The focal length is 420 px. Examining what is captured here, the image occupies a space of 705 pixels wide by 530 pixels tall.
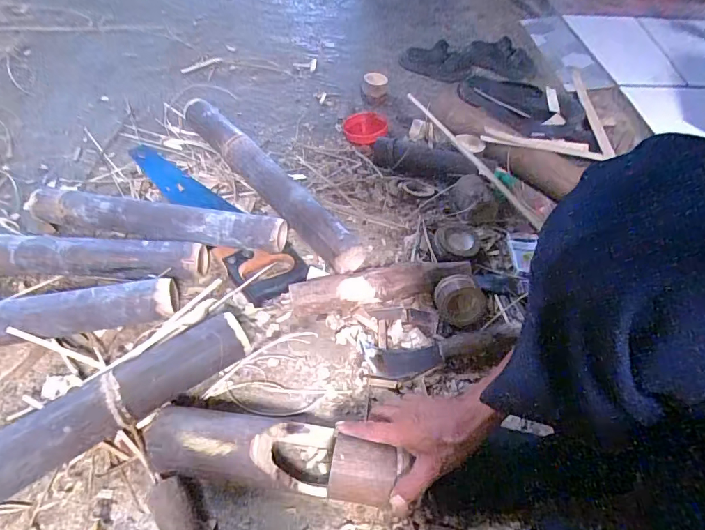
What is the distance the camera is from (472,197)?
0.774 metres

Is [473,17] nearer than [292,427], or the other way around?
[292,427]

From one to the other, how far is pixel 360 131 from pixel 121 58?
593 millimetres

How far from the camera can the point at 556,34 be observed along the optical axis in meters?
1.148

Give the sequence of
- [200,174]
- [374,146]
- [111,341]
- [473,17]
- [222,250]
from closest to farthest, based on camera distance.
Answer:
1. [111,341]
2. [222,250]
3. [200,174]
4. [374,146]
5. [473,17]

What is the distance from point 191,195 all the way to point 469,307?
1.731ft

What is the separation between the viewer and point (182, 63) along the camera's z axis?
0.991 metres

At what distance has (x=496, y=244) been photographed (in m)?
0.769

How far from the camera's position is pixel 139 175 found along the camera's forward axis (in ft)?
2.586

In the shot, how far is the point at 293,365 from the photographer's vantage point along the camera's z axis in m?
0.623

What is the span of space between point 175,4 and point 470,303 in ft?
3.437

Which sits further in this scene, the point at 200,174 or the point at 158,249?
the point at 200,174

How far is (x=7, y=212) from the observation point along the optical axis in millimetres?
721

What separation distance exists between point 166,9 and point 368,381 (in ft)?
3.497

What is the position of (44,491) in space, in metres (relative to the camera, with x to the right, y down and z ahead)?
(-0.360, 0.265, 0.496)

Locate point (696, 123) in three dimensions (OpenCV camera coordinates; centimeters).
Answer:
(82.7, -33.9, 101.9)

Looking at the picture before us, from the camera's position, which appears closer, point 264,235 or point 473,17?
point 264,235

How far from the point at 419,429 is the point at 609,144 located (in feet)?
2.913

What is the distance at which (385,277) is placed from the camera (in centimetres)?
66.5

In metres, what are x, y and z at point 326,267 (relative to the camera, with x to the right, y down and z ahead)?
(-0.044, 0.004, 0.711)

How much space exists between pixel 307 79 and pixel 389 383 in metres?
0.768

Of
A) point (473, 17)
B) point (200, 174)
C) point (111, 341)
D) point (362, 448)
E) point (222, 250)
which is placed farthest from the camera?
point (473, 17)

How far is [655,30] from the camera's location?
3.534 feet
